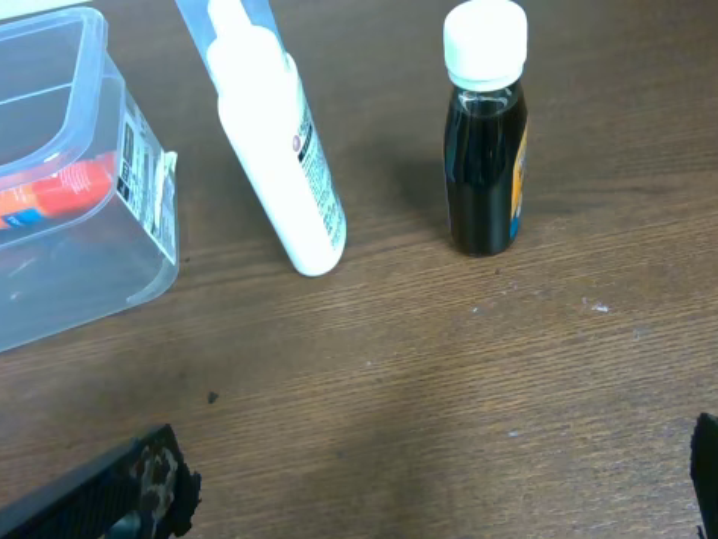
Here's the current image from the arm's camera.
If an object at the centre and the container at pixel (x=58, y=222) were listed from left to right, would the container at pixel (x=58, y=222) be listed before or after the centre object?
Before.

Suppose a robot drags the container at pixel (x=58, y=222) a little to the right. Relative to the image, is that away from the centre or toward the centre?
Toward the centre.

